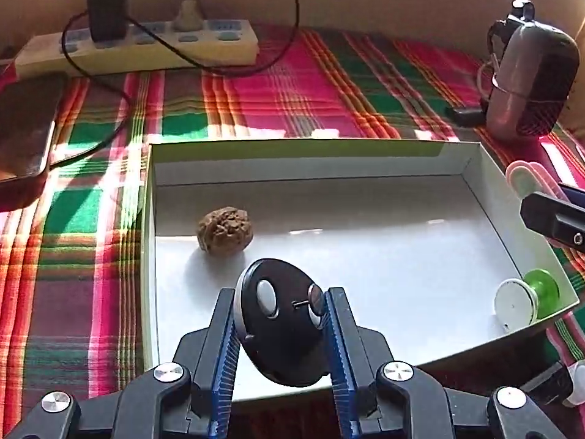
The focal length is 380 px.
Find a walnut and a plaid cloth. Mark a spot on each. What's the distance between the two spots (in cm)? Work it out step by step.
Walnut: at (224, 230), depth ≈ 18.9 cm
Plaid cloth: at (36, 278), depth ≈ 17.6 cm
Offset in the image plane ≈ 11.2 cm
Depth offset = 18.9 − 17.6 = 1.3 cm
Total distance = √(offset in the image plane² + depth offset²) = √(11.2² + 1.3²) = 11.3 cm
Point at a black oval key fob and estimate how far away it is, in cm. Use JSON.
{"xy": [281, 327], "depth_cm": 10.5}
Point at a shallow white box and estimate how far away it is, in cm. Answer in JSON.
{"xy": [403, 241], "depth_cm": 23.1}
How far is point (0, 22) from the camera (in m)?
0.345
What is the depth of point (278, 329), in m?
0.104
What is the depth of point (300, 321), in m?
0.110
